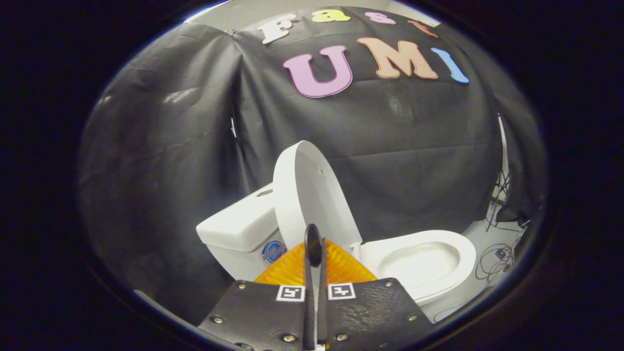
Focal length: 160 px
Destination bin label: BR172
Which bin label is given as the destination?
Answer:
BR172
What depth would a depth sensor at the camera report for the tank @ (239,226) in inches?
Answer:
Depth: 6.9 inches.
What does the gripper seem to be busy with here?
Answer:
Opening or closing a toilet lid
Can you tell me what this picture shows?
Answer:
A fisheye view of a gripper in front of a white toilet, with a black cloth backdrop behind it carrying colourful letters that read "Fast UMI".
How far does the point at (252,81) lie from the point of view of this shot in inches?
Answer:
Roughly 23.7 inches.
